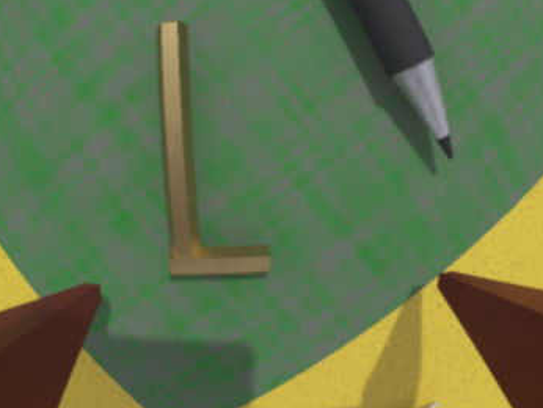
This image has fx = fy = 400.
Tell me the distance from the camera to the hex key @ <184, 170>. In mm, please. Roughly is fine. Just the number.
115
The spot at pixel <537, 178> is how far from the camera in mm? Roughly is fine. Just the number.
131
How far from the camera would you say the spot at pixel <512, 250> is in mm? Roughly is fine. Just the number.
138
